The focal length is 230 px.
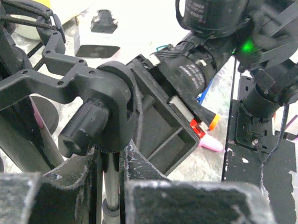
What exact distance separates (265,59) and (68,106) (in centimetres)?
34.8

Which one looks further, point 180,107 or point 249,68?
point 249,68

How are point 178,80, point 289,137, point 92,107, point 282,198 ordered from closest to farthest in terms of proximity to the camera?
point 92,107, point 178,80, point 282,198, point 289,137

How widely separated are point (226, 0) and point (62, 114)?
0.347 m

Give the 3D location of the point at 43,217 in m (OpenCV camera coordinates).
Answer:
(-0.016, 0.016, 0.032)

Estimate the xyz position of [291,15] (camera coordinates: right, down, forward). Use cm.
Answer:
(14.5, -9.9, 24.8)

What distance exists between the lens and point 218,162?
0.427 metres

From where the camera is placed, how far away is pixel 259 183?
16.20 inches

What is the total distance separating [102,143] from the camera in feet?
0.352

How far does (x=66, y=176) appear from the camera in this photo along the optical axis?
7.3 centimetres

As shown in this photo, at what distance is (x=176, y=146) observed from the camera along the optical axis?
0.733ft

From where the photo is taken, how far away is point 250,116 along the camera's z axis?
1.604 ft

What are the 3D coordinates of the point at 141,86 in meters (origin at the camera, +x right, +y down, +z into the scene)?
(-0.007, -0.023, 0.205)

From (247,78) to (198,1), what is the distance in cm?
40.6

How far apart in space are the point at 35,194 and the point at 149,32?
657 mm

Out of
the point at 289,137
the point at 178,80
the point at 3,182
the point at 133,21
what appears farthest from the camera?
the point at 133,21

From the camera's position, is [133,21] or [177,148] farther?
[133,21]

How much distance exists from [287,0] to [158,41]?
0.349 metres

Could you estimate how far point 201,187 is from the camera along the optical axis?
3.5cm

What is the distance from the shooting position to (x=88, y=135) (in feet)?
0.276

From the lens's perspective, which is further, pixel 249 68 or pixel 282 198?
pixel 282 198

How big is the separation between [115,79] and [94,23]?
0.438 ft

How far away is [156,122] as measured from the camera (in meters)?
0.215
